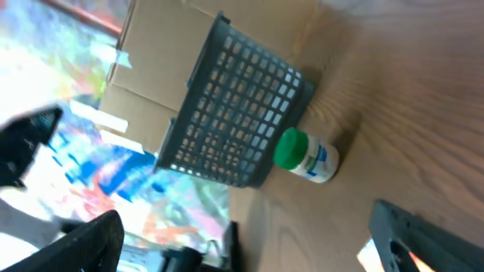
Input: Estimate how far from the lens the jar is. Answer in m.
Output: Roughly 0.361 m.
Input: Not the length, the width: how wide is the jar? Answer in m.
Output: Roughly 0.062 m.
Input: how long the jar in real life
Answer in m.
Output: Roughly 0.100 m.
